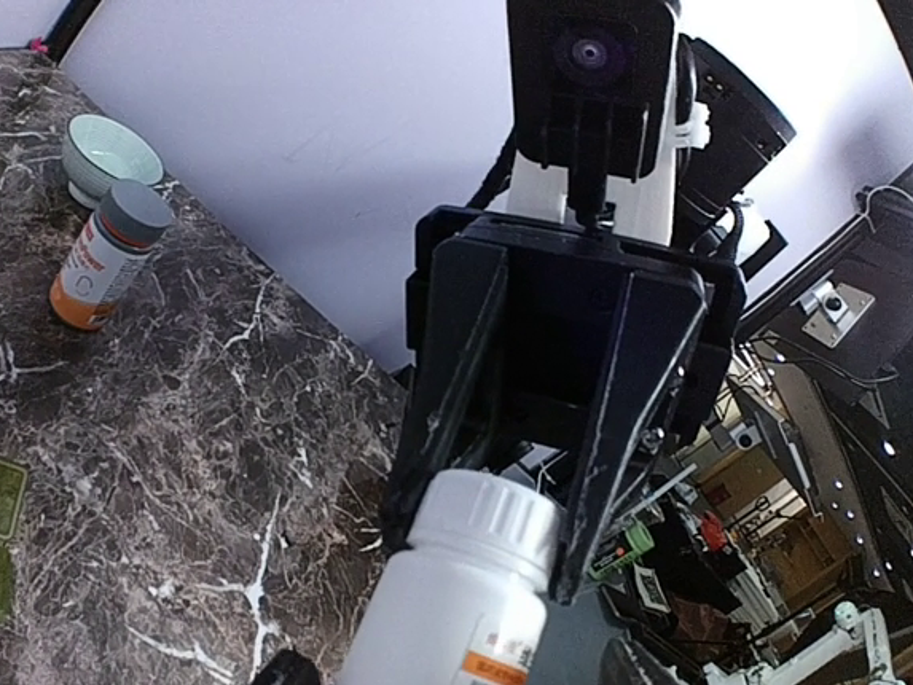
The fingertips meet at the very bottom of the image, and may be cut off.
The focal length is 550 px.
| gripper proximity winner the bottle at (432, 681) vs the grey cap at (134, 214) | bottle |
